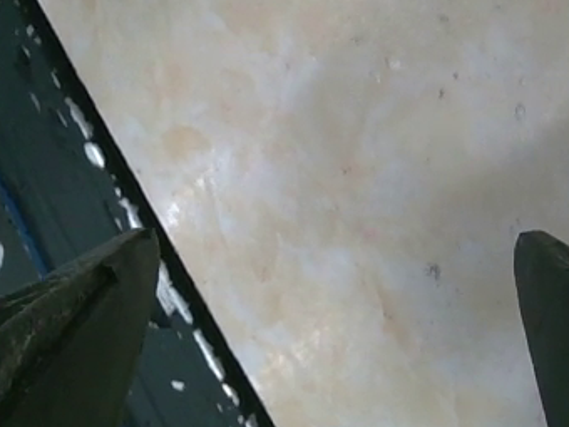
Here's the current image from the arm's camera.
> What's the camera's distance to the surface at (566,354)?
11.5 cm
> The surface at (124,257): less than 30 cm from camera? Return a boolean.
true
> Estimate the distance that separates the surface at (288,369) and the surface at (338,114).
8.7 cm
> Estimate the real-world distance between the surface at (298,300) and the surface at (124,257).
9.4 cm
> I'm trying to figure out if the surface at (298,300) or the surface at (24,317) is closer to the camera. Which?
the surface at (24,317)
